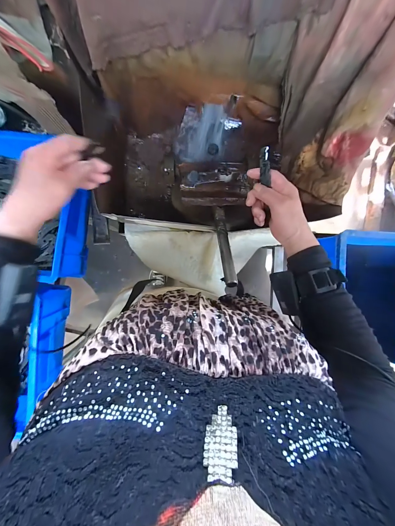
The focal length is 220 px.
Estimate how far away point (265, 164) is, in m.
0.351
